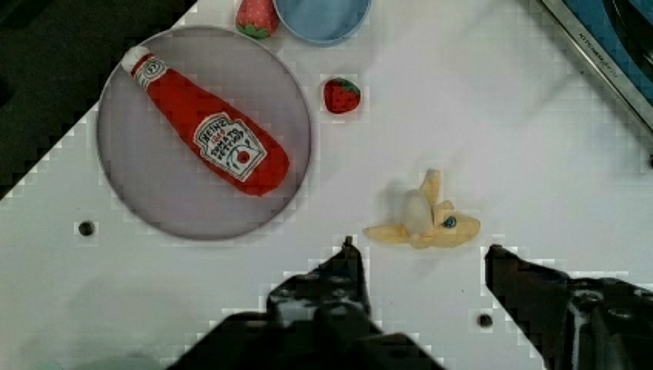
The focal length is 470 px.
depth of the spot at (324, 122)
around 58.4 centimeters
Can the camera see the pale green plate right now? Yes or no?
no
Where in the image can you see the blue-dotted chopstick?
no blue-dotted chopstick in view
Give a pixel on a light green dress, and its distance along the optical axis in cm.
no light green dress in view
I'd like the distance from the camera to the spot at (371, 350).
around 8.6 centimeters
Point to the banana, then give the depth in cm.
(422, 222), 56.6 centimeters
